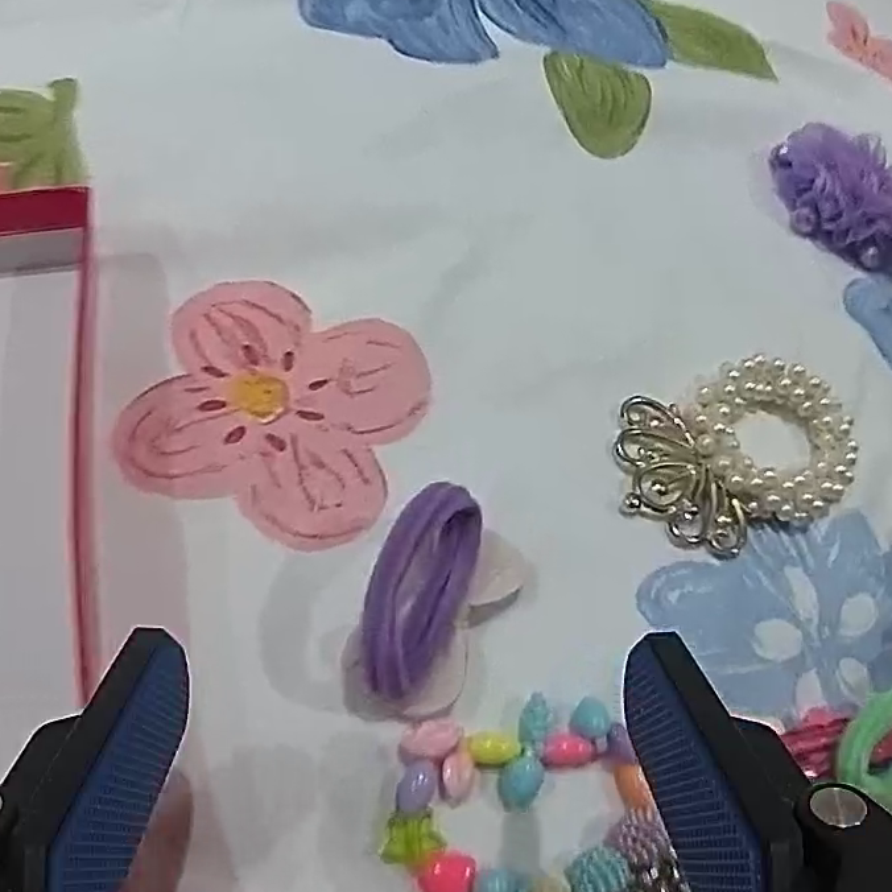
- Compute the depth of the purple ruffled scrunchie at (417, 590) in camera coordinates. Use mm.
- 174 mm
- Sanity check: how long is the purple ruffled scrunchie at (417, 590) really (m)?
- 0.049 m
